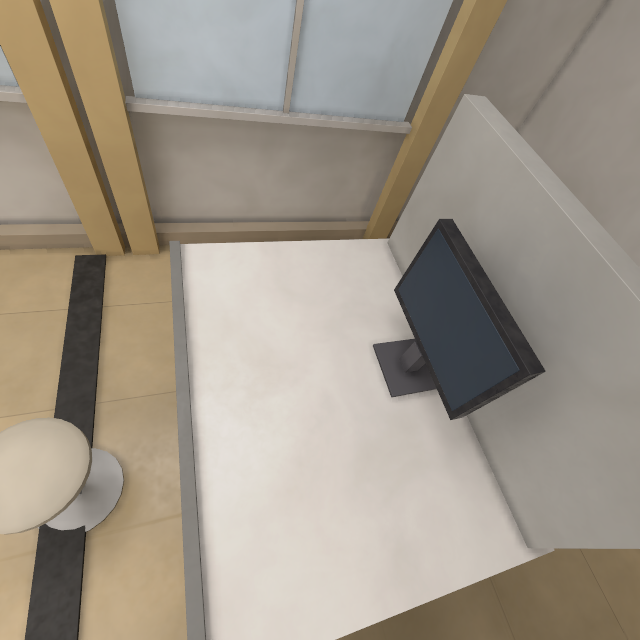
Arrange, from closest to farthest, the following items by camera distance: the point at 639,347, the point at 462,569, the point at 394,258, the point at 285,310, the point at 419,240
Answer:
the point at 639,347 < the point at 462,569 < the point at 285,310 < the point at 419,240 < the point at 394,258

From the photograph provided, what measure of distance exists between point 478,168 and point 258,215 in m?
1.716

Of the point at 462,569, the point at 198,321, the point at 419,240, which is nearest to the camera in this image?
the point at 462,569

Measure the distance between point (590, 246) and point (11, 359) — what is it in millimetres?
2469

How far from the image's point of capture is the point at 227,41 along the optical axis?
1543 millimetres

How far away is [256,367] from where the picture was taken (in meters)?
1.232

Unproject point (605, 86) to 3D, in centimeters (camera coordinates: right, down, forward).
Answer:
(157.5, -128.9, 191.8)

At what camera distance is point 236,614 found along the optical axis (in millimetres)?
866

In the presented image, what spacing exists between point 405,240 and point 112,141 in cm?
147.8

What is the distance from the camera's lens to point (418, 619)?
5.158 ft

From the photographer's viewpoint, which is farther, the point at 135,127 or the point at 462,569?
the point at 135,127

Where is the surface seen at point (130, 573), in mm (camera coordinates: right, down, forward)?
(-789, 1055, 1447)

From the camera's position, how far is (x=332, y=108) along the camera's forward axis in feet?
6.269

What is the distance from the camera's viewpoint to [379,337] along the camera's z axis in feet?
4.647

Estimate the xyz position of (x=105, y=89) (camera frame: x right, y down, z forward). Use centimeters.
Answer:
(-92.0, -98.8, 149.0)

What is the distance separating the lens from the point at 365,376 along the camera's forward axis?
130.6 centimetres

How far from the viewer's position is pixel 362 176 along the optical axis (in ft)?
8.084

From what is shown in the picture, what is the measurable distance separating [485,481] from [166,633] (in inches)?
54.00

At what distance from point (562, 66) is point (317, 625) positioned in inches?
119.23

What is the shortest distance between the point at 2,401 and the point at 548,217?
2374 mm

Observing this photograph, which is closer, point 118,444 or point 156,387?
point 118,444

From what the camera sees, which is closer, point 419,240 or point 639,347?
point 639,347

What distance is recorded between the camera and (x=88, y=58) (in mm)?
1389
